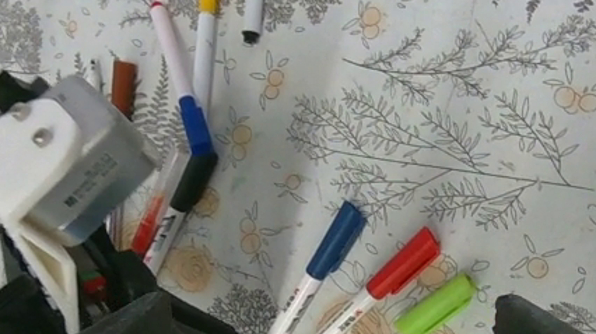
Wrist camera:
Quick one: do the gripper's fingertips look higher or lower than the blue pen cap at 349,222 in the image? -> lower
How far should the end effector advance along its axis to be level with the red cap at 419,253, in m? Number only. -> 0.094
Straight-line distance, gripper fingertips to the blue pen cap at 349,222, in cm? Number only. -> 15.5
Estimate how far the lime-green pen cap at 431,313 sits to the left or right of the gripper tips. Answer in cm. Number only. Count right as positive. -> 4.5
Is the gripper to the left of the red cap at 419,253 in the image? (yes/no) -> yes
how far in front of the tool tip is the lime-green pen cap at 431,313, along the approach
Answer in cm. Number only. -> 7.0
